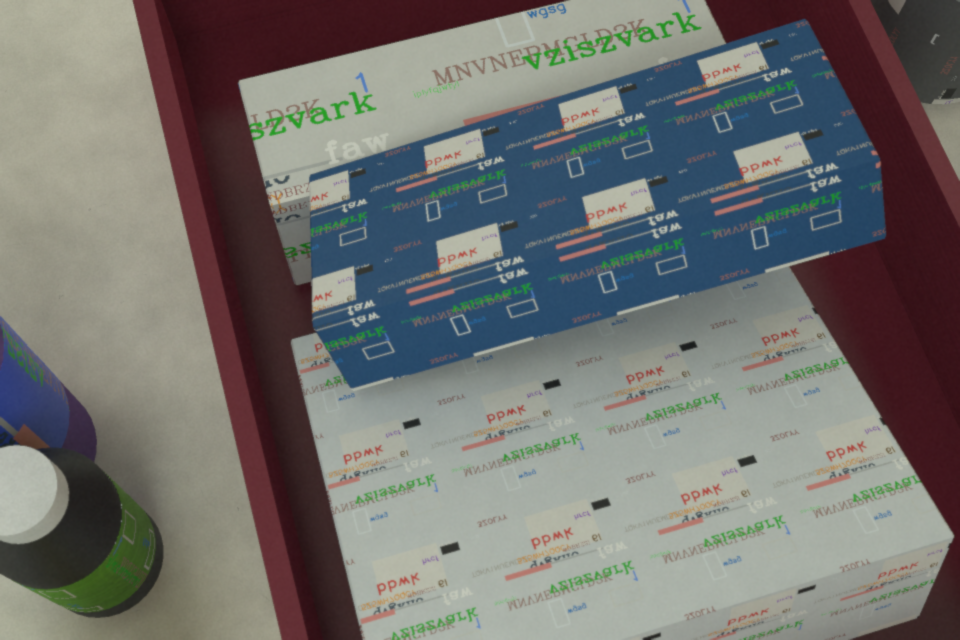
The z-distance from the camera to the box near (590, 206) is 43 cm.
From the camera's viewpoint, the farther of the bottle near (74, 533) and pixel (355, 85) is pixel (355, 85).
Relative to the camera, pixel (134, 473) sits at a depth of 52 cm.
